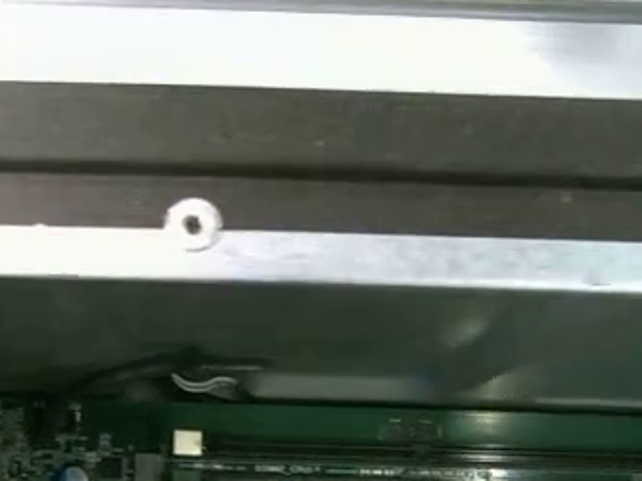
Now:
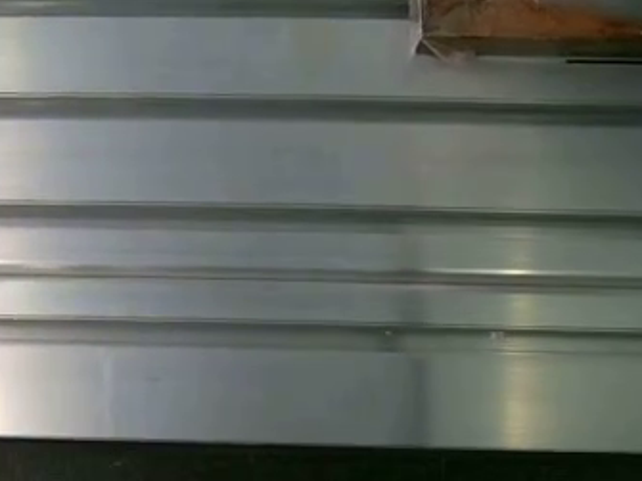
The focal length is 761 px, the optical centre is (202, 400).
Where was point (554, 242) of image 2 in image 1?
hidden
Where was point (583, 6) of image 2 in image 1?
out of view
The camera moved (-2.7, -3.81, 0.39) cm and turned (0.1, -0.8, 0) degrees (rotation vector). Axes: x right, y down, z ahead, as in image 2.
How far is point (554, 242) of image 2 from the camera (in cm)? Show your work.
Same point in image 1: hidden, so can't triangulate
Depth ≈ 25.1 cm
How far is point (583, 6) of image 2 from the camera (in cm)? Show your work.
Same point in image 1: out of view, so can't triangulate
Depth ≈ 24.8 cm
